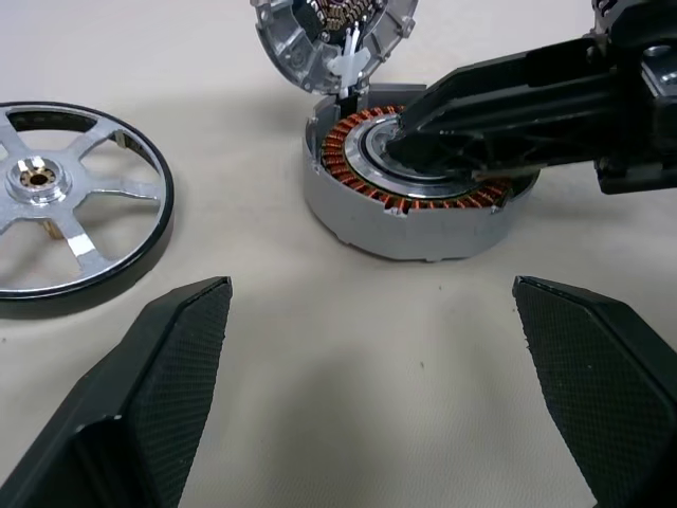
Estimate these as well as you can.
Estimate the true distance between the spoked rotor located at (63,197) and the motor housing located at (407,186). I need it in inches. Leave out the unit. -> 4.7
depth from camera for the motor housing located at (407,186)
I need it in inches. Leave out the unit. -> 6.0
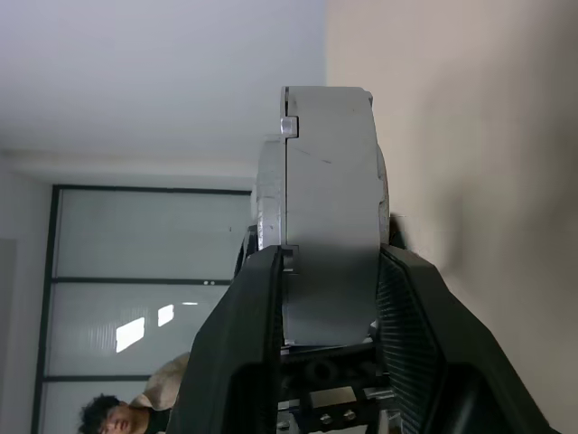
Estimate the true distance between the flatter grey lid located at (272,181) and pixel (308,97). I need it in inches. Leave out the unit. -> 1.2
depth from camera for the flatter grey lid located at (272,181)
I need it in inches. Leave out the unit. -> 3.9
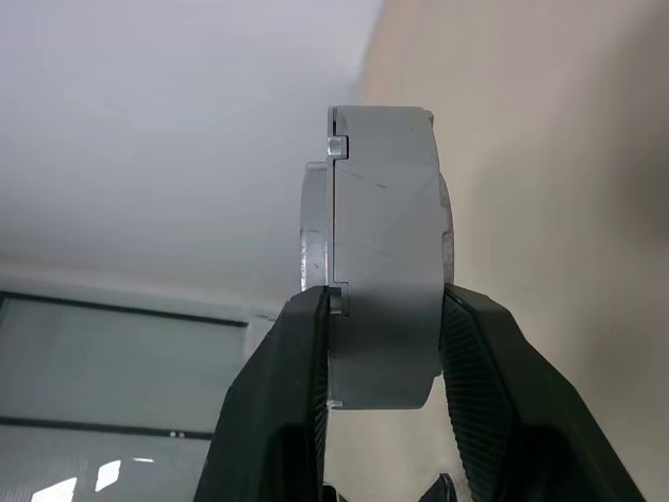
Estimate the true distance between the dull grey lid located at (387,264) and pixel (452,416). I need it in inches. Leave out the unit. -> 1.3
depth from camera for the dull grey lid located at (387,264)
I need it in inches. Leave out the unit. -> 3.5
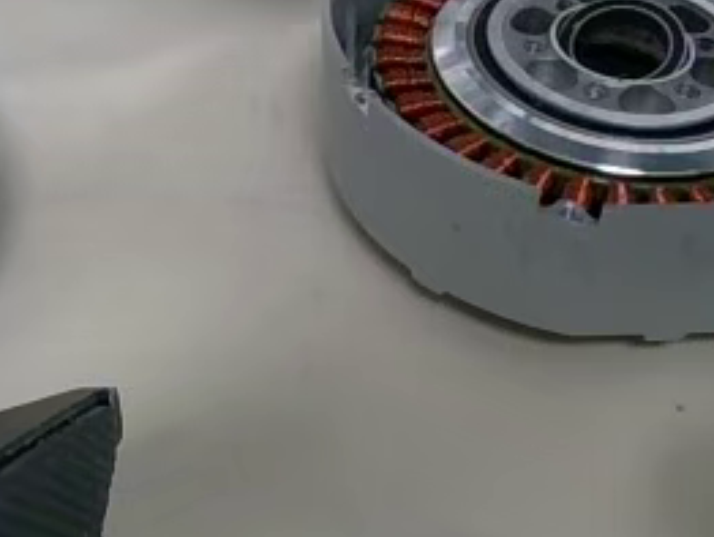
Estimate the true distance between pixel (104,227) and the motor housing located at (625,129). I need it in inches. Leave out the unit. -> 3.1
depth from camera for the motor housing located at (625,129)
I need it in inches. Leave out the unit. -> 6.1
